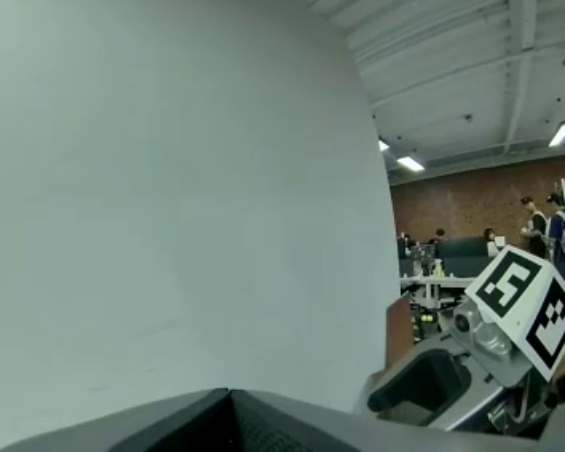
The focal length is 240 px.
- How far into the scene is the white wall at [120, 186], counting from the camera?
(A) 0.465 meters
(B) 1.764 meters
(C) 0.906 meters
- A
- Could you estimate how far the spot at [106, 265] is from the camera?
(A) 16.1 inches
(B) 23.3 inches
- A
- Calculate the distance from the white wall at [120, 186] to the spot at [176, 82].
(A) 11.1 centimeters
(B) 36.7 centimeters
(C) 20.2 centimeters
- B
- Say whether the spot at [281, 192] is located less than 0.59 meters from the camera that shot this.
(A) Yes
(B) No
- B
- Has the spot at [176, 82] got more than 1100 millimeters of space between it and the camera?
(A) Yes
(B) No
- B
